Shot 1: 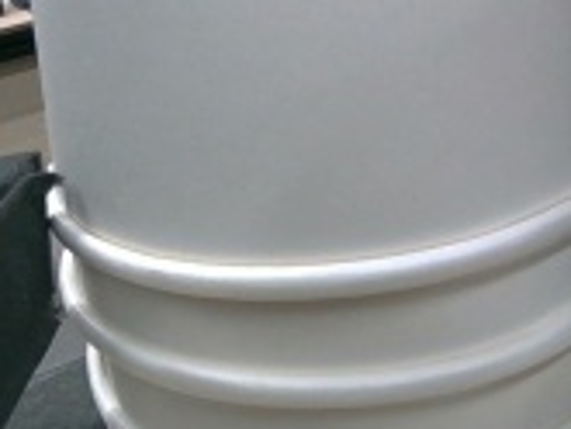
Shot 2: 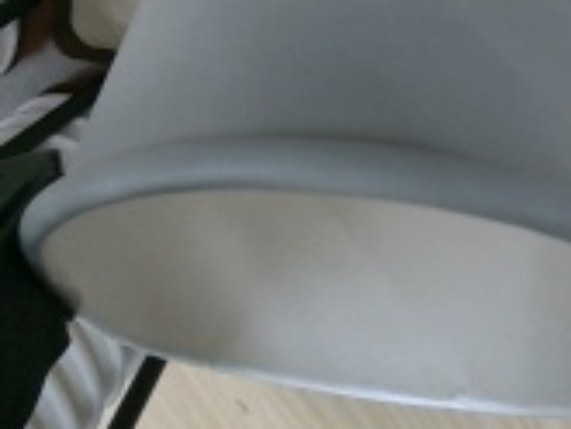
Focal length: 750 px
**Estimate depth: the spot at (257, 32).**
6.0 cm

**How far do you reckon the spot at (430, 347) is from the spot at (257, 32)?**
6.2 cm

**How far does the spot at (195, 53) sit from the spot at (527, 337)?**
6.1 cm

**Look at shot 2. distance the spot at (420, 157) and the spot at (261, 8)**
2.1 cm

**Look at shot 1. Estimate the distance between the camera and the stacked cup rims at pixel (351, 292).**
6.8 cm

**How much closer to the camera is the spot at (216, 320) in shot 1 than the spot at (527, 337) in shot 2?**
2.6 cm

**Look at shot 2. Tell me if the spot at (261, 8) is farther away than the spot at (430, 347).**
no

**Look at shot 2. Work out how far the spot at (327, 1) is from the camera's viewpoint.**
6.0 cm

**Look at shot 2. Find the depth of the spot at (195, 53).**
6.2 cm

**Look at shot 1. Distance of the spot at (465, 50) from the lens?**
6.5 cm

